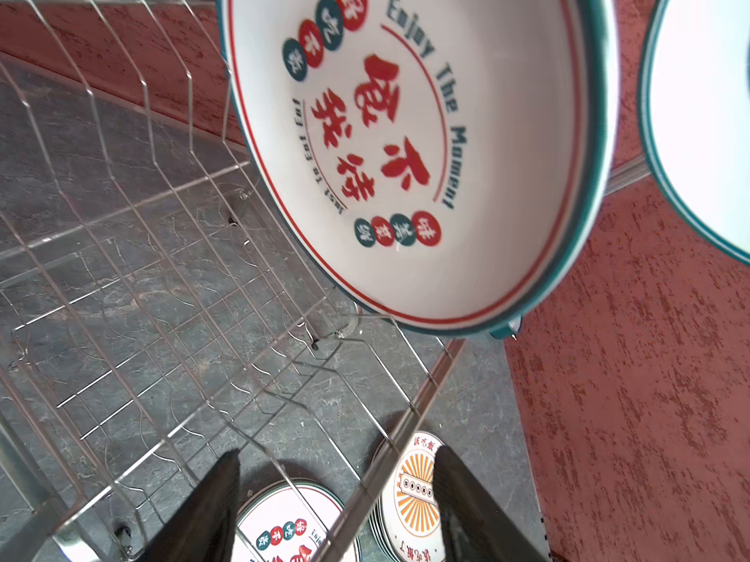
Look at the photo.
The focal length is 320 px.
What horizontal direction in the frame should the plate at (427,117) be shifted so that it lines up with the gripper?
left
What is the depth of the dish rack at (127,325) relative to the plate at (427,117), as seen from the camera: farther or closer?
farther
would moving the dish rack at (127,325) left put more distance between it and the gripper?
yep
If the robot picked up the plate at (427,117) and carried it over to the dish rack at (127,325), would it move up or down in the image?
down
